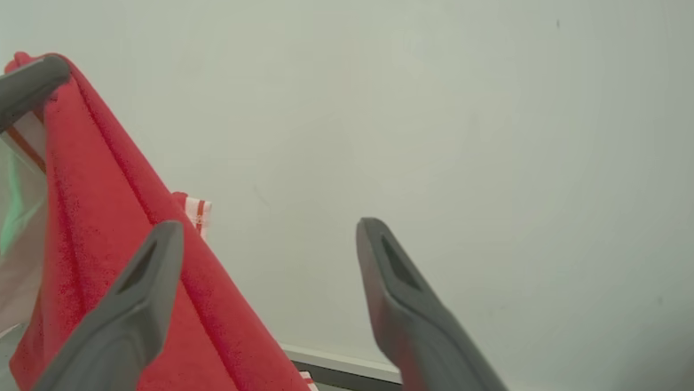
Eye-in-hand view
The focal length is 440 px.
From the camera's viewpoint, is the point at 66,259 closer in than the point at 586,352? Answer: yes
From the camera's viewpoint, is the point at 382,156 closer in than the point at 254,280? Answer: yes
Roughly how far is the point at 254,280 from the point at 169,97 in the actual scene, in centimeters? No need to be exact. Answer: approximately 34 cm
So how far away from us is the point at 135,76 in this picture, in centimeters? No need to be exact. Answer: approximately 68 cm
